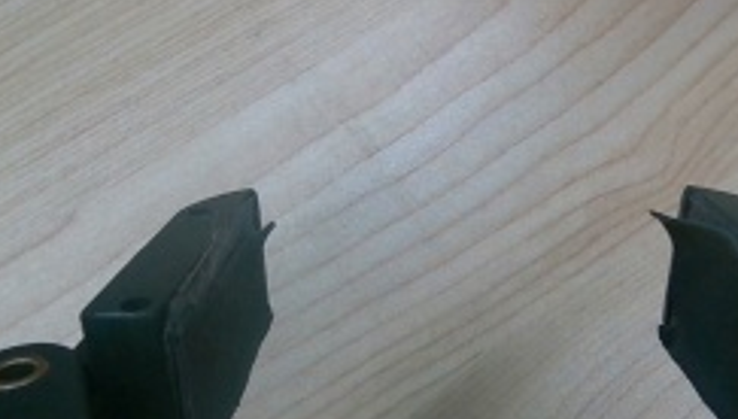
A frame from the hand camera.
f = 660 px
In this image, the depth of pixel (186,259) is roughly 9 cm.
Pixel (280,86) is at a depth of 18 cm.
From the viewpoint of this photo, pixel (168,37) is 19 cm away.
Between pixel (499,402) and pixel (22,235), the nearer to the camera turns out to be pixel (499,402).
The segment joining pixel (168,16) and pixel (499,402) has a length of 13 cm.
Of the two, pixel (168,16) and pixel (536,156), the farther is pixel (168,16).
